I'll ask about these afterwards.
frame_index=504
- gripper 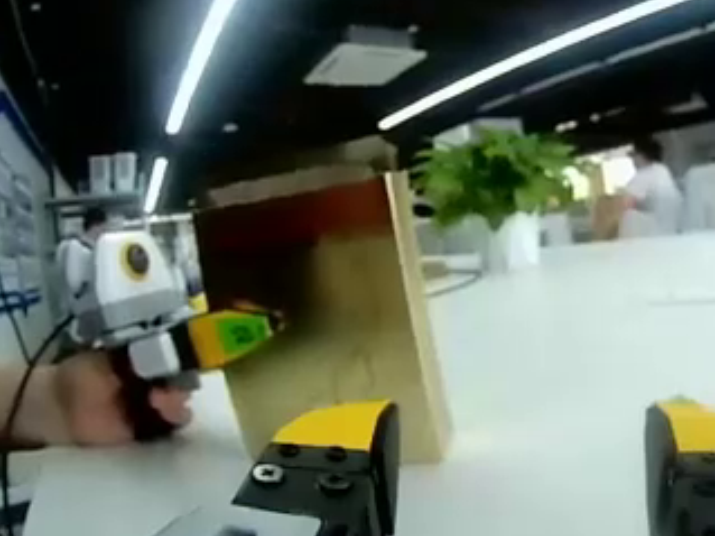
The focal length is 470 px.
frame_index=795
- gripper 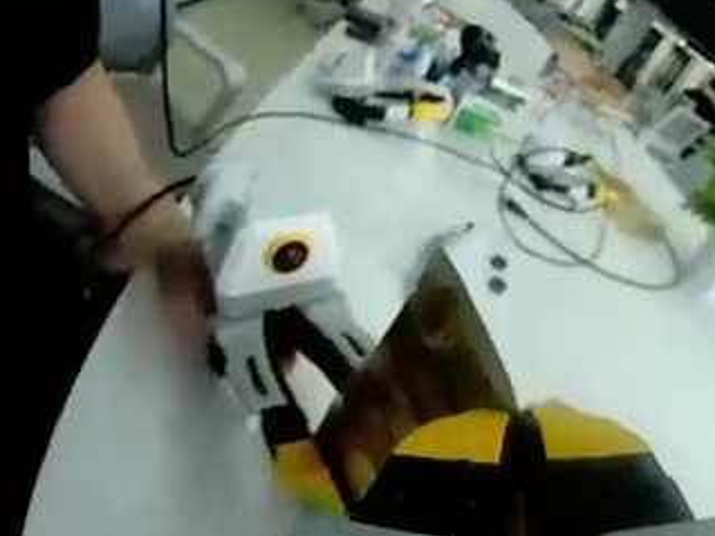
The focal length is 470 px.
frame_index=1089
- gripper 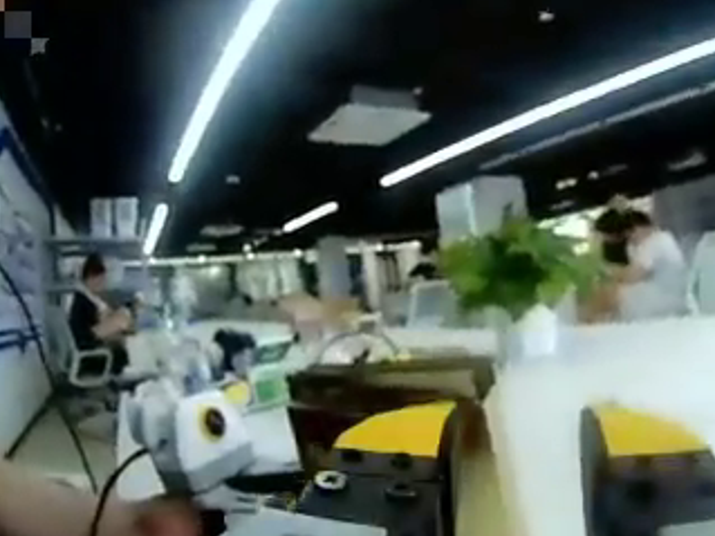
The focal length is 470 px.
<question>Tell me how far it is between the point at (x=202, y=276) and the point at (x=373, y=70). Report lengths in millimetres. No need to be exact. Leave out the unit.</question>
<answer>3481</answer>
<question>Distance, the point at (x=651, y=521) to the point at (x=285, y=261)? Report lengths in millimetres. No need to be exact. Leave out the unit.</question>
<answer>5853</answer>
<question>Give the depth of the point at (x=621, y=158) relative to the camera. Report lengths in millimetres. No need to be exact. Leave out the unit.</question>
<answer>4791</answer>
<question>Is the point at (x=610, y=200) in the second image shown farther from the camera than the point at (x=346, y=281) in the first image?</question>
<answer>yep</answer>
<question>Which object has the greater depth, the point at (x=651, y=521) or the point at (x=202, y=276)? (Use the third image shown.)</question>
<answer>point at (x=202, y=276)</answer>
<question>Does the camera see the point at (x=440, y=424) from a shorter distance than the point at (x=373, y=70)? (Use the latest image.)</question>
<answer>yep</answer>
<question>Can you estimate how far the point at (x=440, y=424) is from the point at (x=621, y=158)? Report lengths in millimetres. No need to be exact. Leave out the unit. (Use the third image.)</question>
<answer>5721</answer>
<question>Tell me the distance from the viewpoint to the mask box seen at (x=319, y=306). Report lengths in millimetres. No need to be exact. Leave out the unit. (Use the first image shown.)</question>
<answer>227</answer>
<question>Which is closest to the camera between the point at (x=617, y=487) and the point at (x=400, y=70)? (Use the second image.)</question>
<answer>point at (x=617, y=487)</answer>
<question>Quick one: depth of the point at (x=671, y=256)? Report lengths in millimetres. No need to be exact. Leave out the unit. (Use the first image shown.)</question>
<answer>728</answer>
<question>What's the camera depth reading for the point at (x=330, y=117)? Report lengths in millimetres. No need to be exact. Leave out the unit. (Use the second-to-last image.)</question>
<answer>671</answer>
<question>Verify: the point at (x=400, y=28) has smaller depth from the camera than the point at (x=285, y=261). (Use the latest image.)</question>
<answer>yep</answer>
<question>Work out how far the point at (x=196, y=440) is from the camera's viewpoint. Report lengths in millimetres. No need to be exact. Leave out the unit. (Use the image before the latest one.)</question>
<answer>287</answer>
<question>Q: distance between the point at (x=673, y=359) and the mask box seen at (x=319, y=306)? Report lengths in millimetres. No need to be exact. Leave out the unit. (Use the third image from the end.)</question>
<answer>251</answer>
